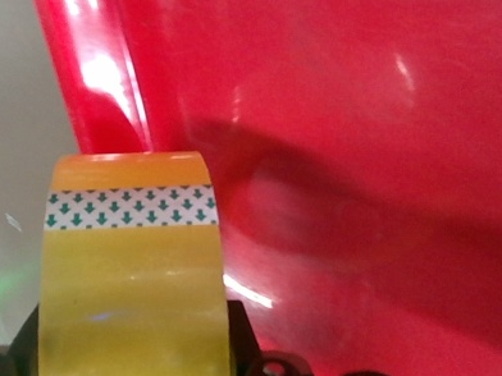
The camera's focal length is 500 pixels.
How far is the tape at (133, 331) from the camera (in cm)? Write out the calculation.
Physical span: about 4.6 cm
Opposite edges: (41, 306), (224, 300)
Span in pixels = sqrt((224 - 41)^2 + (306 - 300)^2) = 183 px
Distance from the camera = focal length * physical span / span in pixels = 500 * 4.6 / 183 = 12.6 cm
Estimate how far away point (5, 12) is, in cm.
32.0
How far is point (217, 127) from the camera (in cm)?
20.8
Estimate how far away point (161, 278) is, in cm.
12.5
